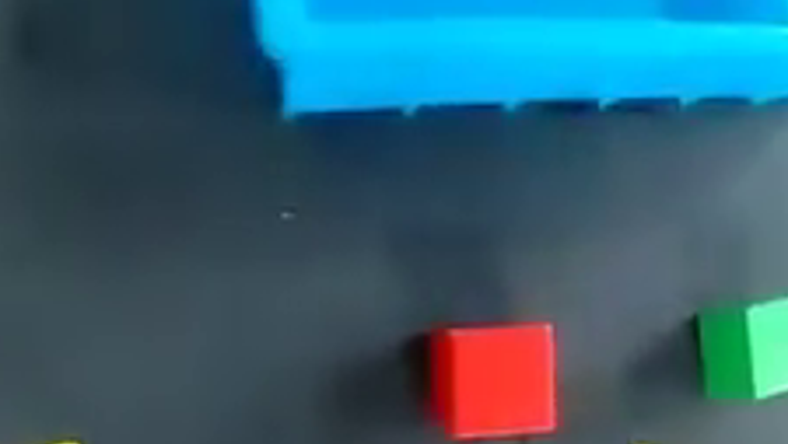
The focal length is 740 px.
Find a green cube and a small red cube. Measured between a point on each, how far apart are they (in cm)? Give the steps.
Green cube: at (758, 347), depth ~ 20.2 cm
Small red cube: at (495, 382), depth ~ 19.4 cm
Difference in the image plane ~ 8.8 cm
Depth difference = 20.2 - 19.4 = 0.8 cm
Total distance = sqrt(difference in the image plane**2 + depth difference**2) = sqrt(8.8**2 + 0.8**2) = 8.8 cm
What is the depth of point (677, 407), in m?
0.23
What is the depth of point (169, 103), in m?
0.23
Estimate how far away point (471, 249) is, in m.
0.23
